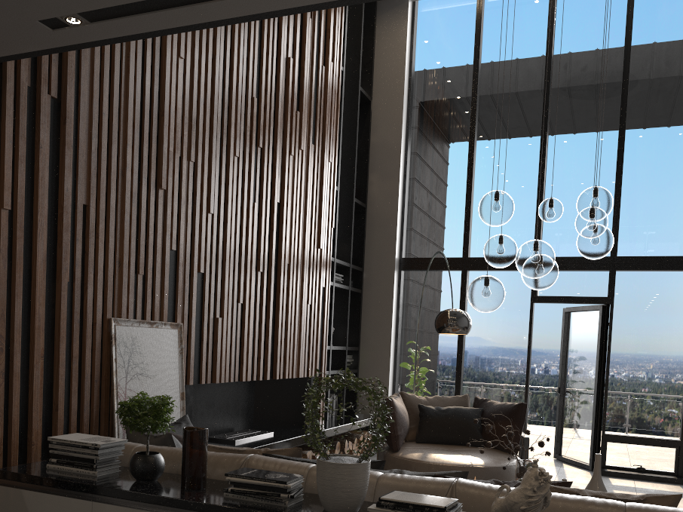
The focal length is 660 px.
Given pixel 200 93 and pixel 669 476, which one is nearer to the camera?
pixel 200 93

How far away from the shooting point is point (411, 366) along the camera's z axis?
8551mm

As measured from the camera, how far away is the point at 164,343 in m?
4.47

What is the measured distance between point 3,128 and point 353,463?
244 centimetres

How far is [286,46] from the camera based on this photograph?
252 inches

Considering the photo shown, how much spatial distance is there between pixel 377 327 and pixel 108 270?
4.93 m

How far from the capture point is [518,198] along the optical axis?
837 centimetres

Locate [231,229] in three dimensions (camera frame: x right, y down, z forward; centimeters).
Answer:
(-88, -20, 539)

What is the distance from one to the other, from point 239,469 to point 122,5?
1.93 meters

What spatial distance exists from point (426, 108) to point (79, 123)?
5790mm

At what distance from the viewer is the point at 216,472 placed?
296 centimetres

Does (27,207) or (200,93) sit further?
(200,93)

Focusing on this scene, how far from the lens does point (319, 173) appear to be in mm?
6999

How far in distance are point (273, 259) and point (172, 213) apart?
4.79ft

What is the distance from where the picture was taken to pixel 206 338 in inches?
197

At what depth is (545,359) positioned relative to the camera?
24520 mm

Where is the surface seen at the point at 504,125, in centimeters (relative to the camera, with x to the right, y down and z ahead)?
(201, -157, 857)

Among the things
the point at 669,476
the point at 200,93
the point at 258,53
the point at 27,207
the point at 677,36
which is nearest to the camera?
the point at 27,207

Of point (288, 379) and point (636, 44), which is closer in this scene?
point (288, 379)

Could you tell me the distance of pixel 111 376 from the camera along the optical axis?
4046mm

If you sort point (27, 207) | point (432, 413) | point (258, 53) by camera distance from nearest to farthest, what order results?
1. point (27, 207)
2. point (258, 53)
3. point (432, 413)

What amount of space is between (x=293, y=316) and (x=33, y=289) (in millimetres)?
3122

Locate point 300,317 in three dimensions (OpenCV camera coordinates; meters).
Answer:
(-0.41, 0.61, 6.55)
